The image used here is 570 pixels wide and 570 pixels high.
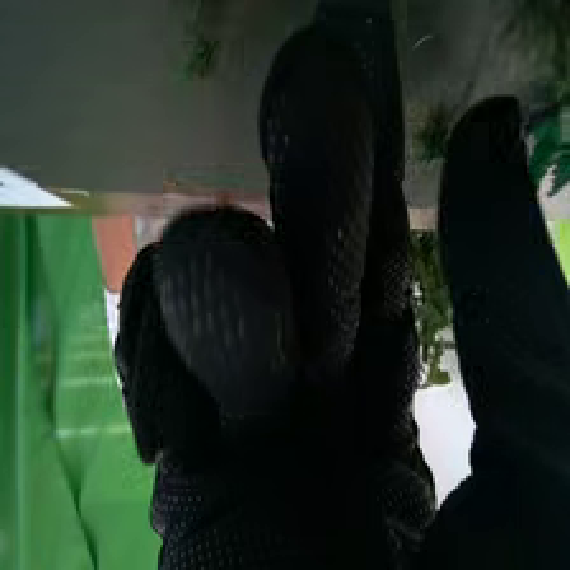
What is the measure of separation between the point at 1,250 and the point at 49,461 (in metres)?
0.476

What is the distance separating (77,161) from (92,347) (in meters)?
1.137

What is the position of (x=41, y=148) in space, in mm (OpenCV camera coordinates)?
(-173, -53, 201)

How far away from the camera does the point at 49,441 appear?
3.636 feet

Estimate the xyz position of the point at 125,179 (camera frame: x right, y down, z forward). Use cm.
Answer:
(-14.0, -5.1, 24.8)

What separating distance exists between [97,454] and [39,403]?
23.3 centimetres

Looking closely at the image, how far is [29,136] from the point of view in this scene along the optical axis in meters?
0.183

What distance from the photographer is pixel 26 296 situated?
3.559 ft

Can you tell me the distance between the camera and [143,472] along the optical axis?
1.217 metres

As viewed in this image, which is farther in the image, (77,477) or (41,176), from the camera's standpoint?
(77,477)

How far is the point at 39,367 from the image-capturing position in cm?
109.3

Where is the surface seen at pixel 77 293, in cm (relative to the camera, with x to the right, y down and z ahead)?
(-83.7, 2.5, 113.5)

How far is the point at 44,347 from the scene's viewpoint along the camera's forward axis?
1.099m

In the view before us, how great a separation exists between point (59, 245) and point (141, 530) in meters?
0.738

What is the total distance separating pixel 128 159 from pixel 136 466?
123.0 cm

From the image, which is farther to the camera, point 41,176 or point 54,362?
point 54,362

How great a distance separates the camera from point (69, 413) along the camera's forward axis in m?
1.129

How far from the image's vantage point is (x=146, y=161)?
0.700 ft

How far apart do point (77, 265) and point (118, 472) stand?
50.3cm

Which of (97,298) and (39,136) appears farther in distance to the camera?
(97,298)

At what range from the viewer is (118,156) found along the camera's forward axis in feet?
0.678
